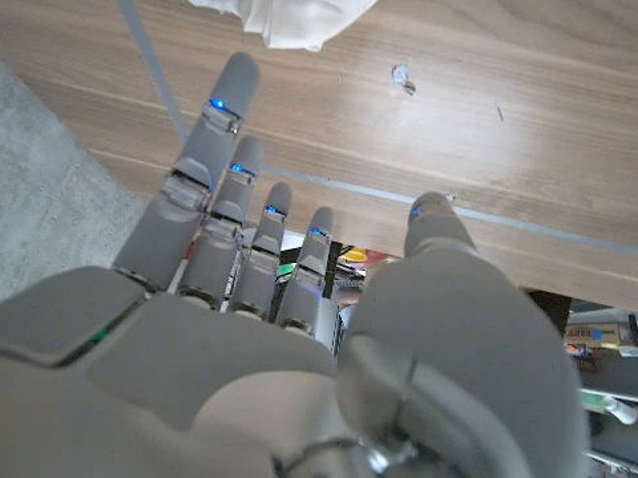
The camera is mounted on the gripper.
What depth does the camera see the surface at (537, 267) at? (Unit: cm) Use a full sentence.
The surface at (537, 267) appears at a camera distance of 64.4 cm.
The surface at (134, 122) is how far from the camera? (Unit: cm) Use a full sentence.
Relative to the camera, the surface at (134, 122) sits at a depth of 43.1 cm.
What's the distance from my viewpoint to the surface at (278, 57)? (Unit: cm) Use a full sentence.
From where the picture was taken, the surface at (278, 57) is about 29.5 cm away.
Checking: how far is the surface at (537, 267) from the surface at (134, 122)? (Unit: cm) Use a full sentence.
The distance from the surface at (537, 267) to the surface at (134, 122) is 79.2 cm.
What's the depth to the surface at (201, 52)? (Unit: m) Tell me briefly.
The depth of the surface at (201, 52) is 0.303 m.
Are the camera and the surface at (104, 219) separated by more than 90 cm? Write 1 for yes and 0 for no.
0
